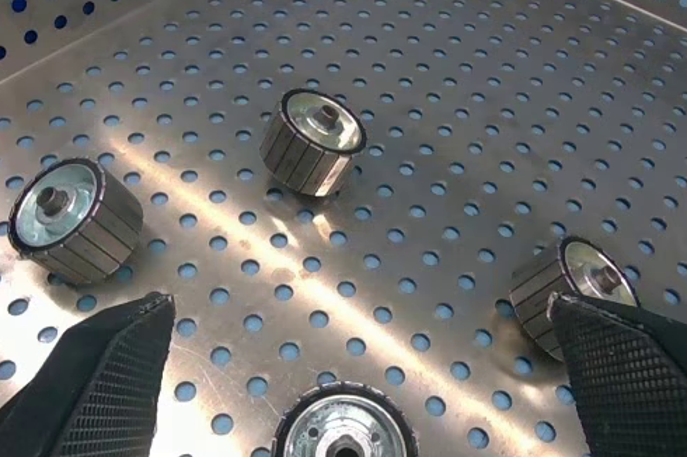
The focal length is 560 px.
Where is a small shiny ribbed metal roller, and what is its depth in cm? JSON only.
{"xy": [314, 138], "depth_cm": 20.9}
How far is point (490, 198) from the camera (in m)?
0.24
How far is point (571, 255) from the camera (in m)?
0.19
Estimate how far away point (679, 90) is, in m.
0.29
